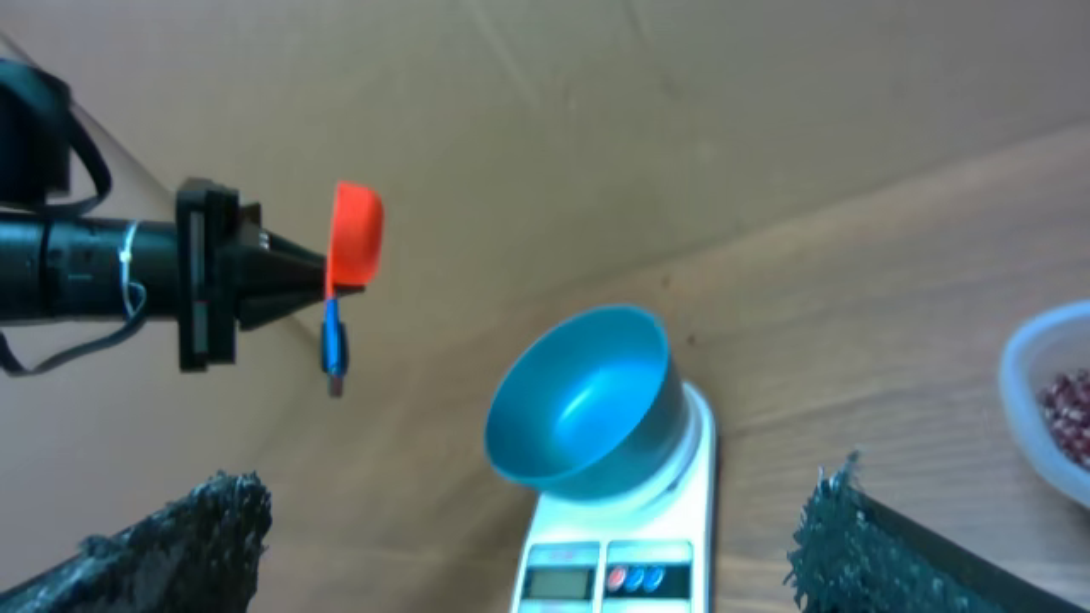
Would the blue bowl at 585,428 slide through a gap that the orange scoop at 358,203 only barely fits through? Answer: no
Would the orange scoop at 358,203 take up more room on the table than the blue bowl at 585,428? Answer: no
To move the orange scoop at 358,203 closer to the middle of the picture, which way would it have to go, left or right? Answer: right
